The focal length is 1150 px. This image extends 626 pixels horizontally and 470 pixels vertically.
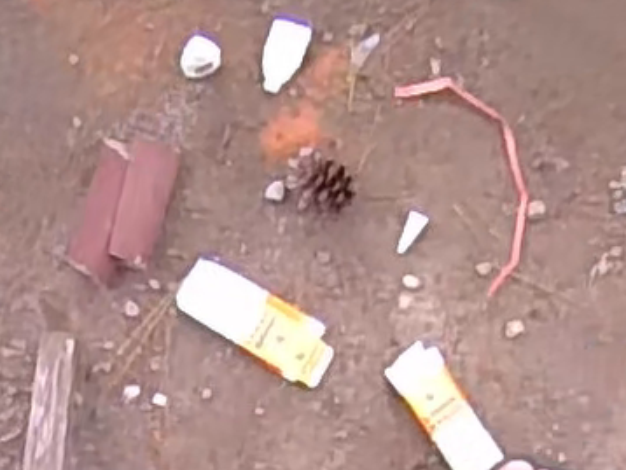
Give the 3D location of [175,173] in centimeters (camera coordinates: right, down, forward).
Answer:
(-11.2, -5.0, 93.8)

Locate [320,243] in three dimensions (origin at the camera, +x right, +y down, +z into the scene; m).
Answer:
(0.007, 0.007, 0.962)

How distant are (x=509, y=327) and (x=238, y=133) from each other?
28.1 centimetres

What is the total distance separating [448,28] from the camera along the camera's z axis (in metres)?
0.986

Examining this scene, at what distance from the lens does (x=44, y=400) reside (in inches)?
34.44

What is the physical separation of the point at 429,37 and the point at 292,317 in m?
0.264

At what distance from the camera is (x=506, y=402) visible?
0.972m

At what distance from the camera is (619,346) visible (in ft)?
3.222

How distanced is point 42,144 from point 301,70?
22.3 cm

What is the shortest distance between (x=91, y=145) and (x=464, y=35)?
327 mm

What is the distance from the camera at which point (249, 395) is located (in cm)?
94.8

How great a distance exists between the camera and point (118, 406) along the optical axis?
0.939 meters

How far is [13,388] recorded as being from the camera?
927mm

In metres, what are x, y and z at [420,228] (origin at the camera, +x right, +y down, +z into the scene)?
(0.090, -0.006, 0.964)

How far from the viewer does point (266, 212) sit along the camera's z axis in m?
0.960

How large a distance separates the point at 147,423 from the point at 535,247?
1.185 feet

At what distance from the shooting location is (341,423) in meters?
0.959

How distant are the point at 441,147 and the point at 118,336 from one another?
1.033ft
